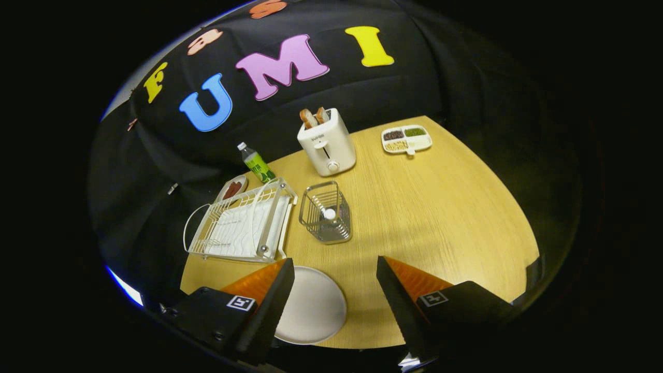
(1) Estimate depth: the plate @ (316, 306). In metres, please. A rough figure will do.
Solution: 0.23
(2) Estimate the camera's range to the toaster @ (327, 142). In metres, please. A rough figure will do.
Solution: 0.40
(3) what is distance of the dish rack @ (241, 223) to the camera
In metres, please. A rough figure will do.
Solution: 0.48
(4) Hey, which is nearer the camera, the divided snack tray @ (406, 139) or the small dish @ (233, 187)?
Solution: divided snack tray
